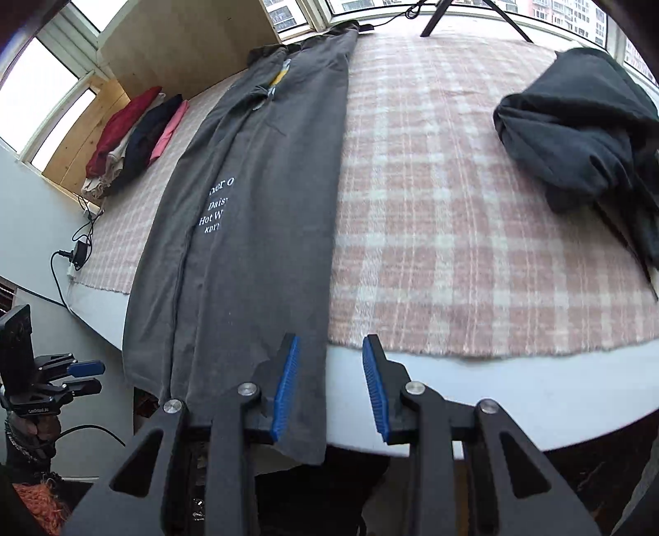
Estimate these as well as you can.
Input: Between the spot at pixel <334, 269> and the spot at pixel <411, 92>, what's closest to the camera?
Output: spot at pixel <334, 269>
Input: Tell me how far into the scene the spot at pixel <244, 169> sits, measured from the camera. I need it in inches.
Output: 9.1
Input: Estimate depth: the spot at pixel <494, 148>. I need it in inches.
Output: 6.1
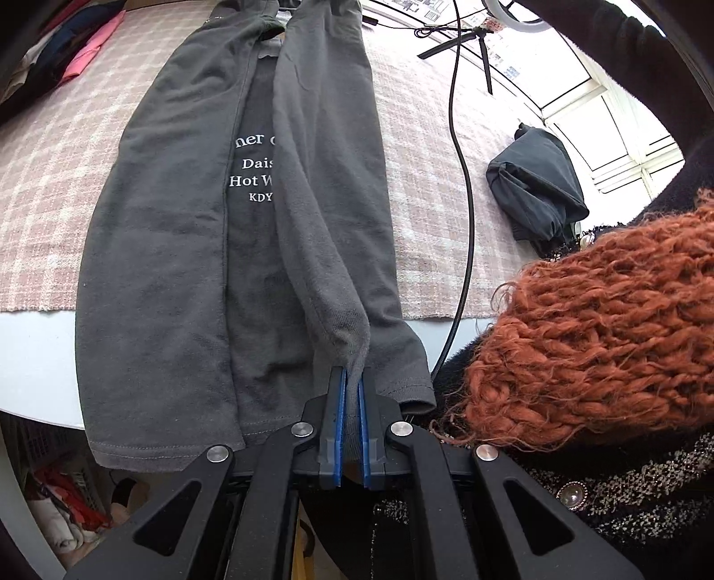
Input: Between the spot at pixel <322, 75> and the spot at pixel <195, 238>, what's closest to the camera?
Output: spot at pixel <195, 238>
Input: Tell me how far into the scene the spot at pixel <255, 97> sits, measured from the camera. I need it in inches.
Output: 7.2
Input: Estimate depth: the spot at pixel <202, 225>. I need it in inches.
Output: 6.4
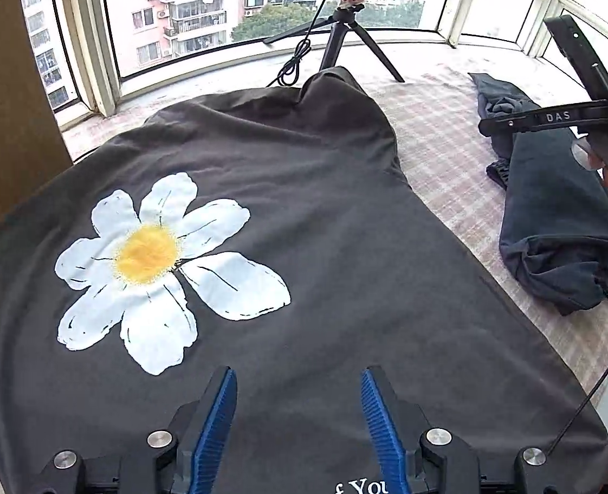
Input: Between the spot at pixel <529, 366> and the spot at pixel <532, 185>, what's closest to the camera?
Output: spot at pixel <529, 366>
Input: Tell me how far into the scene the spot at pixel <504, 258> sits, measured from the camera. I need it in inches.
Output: 12.2
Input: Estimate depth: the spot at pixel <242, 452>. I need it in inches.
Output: 7.4
